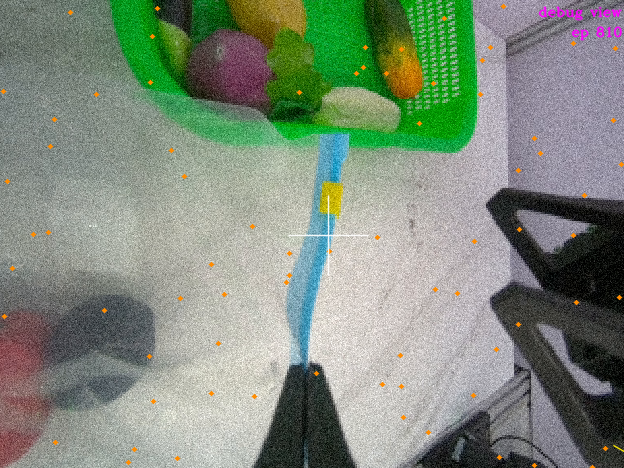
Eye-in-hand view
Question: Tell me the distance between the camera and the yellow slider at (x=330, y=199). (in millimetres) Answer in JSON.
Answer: {"value_mm": 99}

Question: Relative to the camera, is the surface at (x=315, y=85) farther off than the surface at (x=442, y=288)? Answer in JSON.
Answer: {"value": false}

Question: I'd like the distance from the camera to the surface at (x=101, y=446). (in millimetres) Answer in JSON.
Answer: {"value_mm": 209}

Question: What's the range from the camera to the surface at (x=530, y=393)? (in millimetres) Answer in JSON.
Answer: {"value_mm": 671}

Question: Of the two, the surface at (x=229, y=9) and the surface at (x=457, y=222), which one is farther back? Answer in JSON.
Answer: {"value": "surface at (x=457, y=222)"}

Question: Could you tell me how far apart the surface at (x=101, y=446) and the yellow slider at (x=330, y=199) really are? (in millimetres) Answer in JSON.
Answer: {"value_mm": 259}

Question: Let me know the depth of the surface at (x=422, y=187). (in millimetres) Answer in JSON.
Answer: {"value_mm": 439}

